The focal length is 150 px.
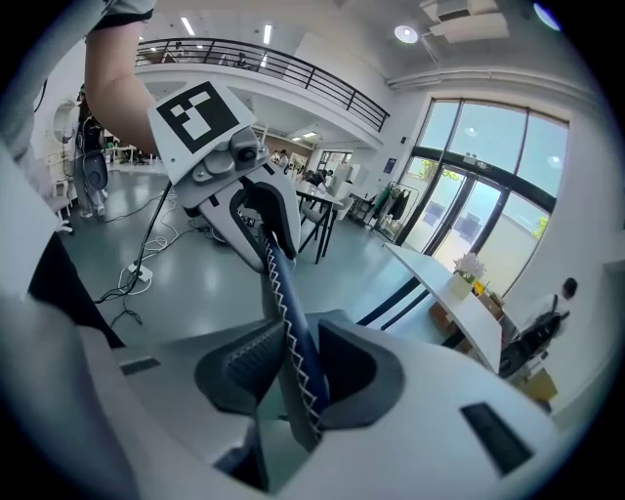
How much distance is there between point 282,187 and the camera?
0.16 metres

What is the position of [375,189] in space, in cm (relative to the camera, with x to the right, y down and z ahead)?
(205.6, -171.7, 389.0)

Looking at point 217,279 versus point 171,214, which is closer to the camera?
point 217,279

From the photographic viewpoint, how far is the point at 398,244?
11.316 ft

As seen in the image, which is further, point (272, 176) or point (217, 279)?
point (217, 279)

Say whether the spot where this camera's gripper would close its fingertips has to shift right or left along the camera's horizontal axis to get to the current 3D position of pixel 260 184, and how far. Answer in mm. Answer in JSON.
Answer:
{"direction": "left", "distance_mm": 42}

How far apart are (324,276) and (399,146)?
4.16m

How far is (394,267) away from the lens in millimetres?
2535

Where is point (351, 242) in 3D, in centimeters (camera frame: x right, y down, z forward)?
(89.5, -11.9, 278.2)

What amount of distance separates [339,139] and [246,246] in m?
6.11

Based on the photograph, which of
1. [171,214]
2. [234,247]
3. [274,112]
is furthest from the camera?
[274,112]

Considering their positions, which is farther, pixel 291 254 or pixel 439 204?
pixel 439 204

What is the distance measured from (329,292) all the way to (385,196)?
3298 millimetres

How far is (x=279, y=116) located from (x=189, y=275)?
209.93 inches

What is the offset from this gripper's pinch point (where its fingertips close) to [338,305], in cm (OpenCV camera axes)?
(32.5, 48.3, 122.3)

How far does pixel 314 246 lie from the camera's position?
2130 millimetres

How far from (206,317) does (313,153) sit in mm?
6303

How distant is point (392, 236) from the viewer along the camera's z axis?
366.3 centimetres

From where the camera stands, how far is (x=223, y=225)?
129mm

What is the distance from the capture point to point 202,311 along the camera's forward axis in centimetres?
83.2

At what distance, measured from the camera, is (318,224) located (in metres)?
1.68

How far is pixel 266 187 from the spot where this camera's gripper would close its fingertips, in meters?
0.14

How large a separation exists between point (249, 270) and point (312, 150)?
592.7 centimetres

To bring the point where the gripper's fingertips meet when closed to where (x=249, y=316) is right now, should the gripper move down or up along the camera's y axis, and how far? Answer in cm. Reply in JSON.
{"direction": "down", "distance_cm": 43.1}

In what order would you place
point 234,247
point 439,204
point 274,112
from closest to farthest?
point 234,247
point 439,204
point 274,112

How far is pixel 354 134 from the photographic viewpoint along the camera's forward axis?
3409 mm

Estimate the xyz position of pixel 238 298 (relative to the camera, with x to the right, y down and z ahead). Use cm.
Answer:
(-50.4, 37.9, 104.2)
